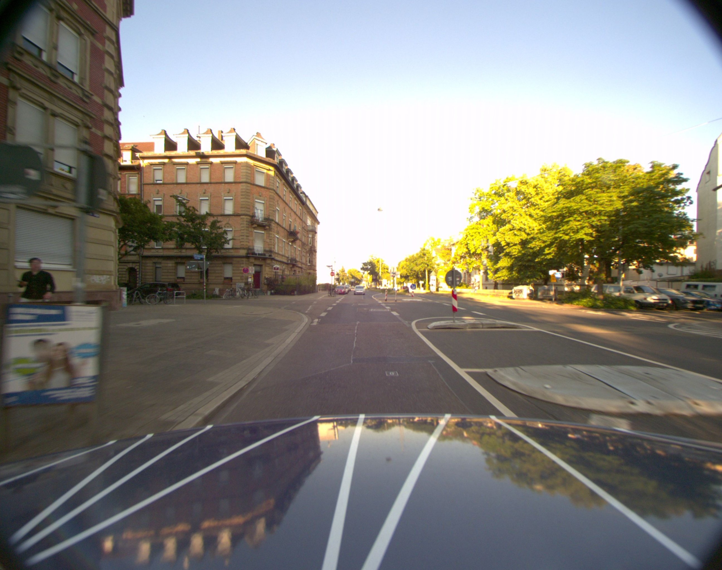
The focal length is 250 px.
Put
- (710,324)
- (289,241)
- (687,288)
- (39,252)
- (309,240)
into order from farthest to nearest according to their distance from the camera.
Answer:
(309,240) → (289,241) → (687,288) → (710,324) → (39,252)

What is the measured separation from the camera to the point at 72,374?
2.14 m

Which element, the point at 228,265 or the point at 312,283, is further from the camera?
the point at 312,283

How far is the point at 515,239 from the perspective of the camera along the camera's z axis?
29.9 m

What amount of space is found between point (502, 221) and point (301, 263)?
3361 cm

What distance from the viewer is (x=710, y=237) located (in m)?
32.0

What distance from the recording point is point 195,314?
1177cm

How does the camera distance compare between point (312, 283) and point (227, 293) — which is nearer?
point (227, 293)

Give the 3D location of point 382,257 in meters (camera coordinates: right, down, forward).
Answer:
(6.24, -9.40, 79.68)

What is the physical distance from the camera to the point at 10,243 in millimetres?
7930

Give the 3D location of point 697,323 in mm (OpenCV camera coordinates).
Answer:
(15214, 1622, 11504)

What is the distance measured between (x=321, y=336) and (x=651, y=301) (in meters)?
24.4

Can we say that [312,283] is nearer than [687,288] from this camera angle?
No

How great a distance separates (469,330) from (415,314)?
4.81 m

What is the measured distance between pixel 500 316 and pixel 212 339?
477 inches

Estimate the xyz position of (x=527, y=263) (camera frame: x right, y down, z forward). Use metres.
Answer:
(19.39, -2.87, 29.78)

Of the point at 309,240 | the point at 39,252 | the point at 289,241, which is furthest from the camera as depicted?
the point at 309,240

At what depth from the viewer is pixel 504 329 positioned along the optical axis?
8.33 m

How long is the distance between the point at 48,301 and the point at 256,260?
23.9 m

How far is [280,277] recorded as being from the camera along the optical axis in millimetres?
32907

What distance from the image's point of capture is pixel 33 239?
28.2ft

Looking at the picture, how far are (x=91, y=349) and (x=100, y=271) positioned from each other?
11931 mm

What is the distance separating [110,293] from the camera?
1072 cm
